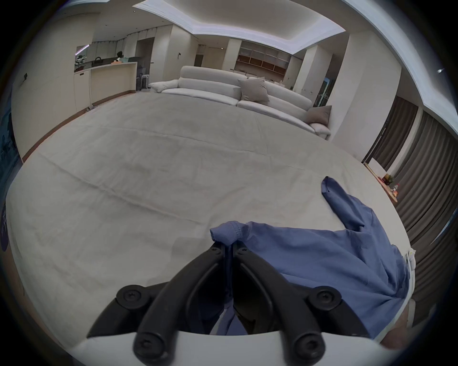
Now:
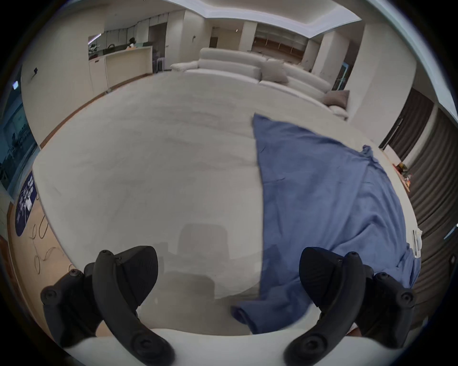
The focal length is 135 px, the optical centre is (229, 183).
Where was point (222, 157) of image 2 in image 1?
[131, 255]
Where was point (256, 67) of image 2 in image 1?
[236, 86]
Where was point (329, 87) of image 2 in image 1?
[310, 104]
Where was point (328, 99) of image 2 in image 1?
[309, 117]
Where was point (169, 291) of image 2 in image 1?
out of view
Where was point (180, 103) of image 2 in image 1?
[117, 147]
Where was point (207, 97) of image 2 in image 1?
[152, 135]
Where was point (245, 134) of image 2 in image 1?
[173, 205]
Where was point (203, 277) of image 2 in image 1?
out of view
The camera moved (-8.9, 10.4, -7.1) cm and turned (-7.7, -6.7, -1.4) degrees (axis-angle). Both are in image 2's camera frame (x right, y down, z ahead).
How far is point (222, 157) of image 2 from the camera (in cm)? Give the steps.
Match in image 1: (131, 255)
Lens distortion: too large to triangulate
Estimated depth ~ 20.8 cm
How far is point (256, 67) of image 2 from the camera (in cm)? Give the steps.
Match in image 1: (236, 86)
Lens distortion: too large to triangulate
Estimated depth ~ 161.7 cm
